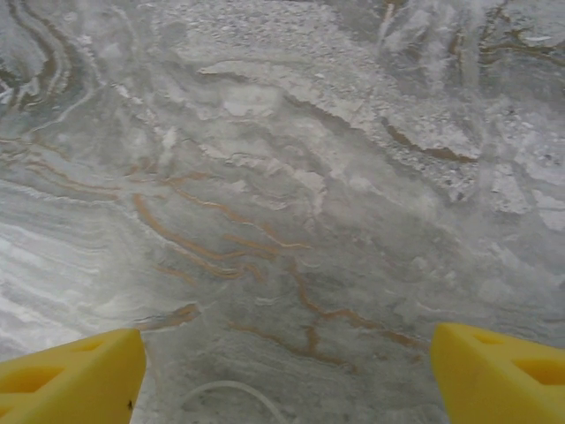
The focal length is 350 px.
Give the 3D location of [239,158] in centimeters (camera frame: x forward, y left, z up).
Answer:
(13.8, 1.8, 2.2)

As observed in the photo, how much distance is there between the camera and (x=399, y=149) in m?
0.14

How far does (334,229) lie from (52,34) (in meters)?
0.15

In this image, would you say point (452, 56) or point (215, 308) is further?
point (452, 56)

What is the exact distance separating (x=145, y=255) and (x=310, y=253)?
0.205 ft

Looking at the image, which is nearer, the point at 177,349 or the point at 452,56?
the point at 177,349

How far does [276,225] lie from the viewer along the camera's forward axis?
13.1 cm

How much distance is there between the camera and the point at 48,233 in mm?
134

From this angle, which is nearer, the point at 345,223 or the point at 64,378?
the point at 64,378

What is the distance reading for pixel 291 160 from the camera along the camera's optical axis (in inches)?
5.39

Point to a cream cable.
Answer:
[229, 384]

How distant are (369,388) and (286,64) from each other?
130mm

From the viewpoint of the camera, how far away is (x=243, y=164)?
13.7cm

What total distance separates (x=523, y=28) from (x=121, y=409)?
0.660 ft

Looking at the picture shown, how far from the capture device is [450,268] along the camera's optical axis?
12.5cm

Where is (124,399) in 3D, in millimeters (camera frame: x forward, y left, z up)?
(84, 40, -46)

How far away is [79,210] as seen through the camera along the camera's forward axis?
0.14 m

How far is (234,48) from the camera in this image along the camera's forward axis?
0.493 feet
